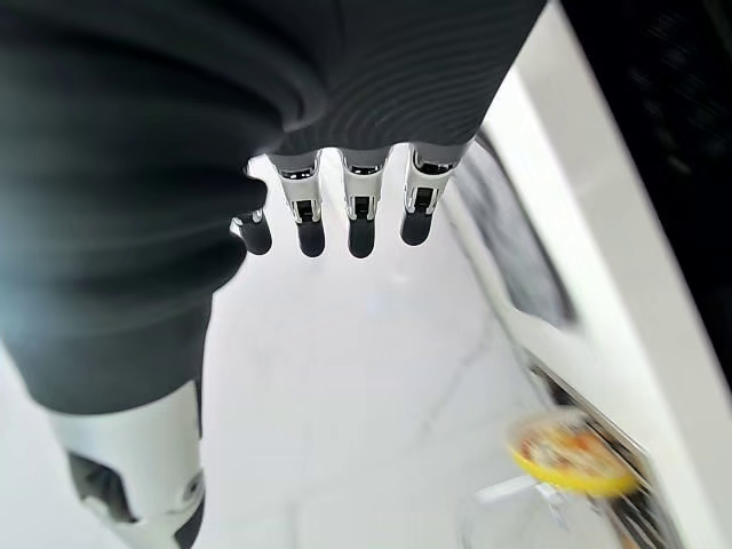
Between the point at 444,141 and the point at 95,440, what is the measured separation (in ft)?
0.34

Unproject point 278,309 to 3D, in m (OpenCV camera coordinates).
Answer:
(-0.139, 0.033, 0.720)

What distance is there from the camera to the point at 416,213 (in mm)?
179

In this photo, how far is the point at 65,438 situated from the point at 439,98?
3.90 inches

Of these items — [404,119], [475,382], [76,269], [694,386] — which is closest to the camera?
[76,269]

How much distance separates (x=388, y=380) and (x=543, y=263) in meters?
0.42

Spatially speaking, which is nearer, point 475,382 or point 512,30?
point 512,30

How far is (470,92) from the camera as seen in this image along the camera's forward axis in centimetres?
8.2

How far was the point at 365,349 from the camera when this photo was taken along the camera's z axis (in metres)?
0.71

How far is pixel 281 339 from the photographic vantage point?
2.342ft

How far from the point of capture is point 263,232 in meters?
0.20

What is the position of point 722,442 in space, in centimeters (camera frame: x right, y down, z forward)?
(28.5, 11.3, 27.0)

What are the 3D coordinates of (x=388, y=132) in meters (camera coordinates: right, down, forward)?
(0.010, -0.040, 0.091)

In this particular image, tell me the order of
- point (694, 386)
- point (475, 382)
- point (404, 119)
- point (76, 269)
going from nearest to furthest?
1. point (76, 269)
2. point (404, 119)
3. point (694, 386)
4. point (475, 382)

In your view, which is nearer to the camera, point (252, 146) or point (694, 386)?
point (252, 146)

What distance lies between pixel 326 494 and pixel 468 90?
736mm

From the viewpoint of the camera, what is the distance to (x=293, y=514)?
675 millimetres

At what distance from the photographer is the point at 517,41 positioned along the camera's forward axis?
0.241 feet

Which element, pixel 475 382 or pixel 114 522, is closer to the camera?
pixel 114 522

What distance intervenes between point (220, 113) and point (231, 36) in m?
0.01

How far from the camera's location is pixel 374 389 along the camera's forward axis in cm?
70.4

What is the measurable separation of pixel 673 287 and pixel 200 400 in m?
0.32

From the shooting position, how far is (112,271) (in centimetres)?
5.5
